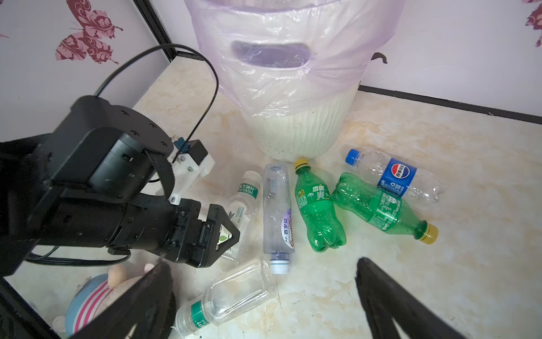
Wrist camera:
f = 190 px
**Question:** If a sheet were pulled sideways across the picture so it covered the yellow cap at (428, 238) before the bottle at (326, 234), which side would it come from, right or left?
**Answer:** right

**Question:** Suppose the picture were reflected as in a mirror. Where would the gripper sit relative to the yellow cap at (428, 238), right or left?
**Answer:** right

